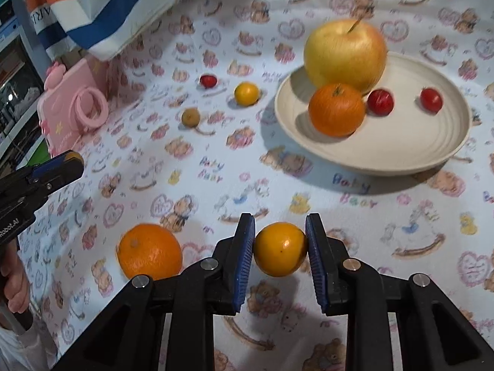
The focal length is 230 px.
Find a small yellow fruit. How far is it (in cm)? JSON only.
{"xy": [247, 93], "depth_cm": 25.9}
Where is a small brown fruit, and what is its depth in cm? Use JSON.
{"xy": [190, 116], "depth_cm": 25.8}
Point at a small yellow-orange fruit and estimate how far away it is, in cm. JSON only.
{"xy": [280, 248], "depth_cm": 10.3}
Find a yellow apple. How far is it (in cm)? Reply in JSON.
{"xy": [345, 54], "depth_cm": 18.6}
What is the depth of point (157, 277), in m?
0.12
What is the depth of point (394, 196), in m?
0.16
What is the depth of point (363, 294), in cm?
6.2
